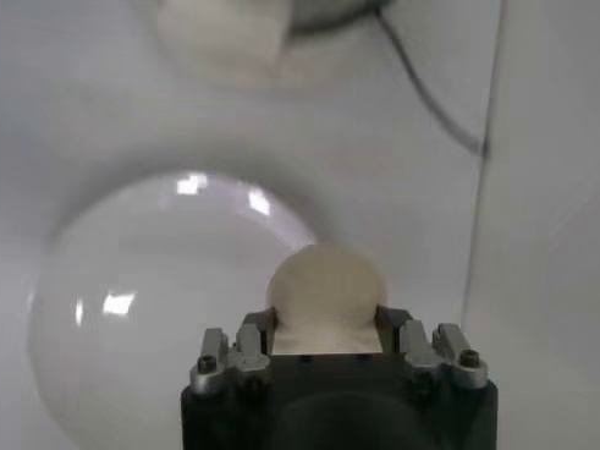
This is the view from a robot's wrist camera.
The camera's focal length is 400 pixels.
The plate seen at (130,318) is at a depth of 0.43 meters.
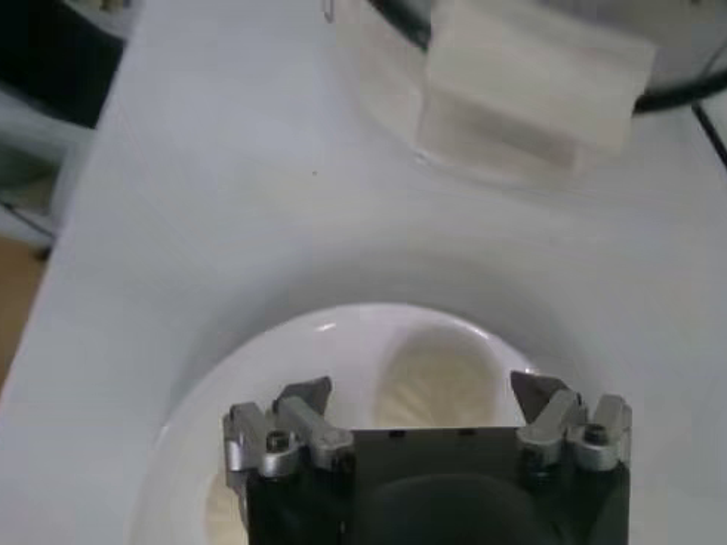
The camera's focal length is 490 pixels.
The spot at pixel (2,450) is at a depth of 0.34 meters.
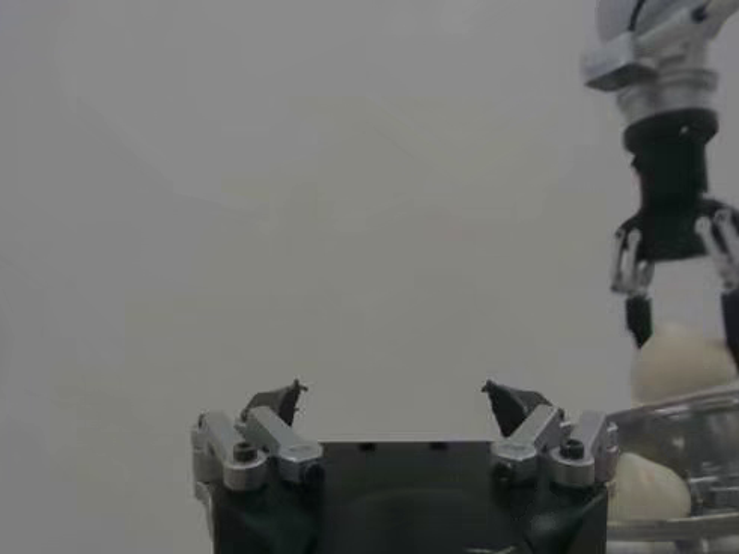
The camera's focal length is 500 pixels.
The baozi seen at (685,365) is at a depth of 0.35 meters.
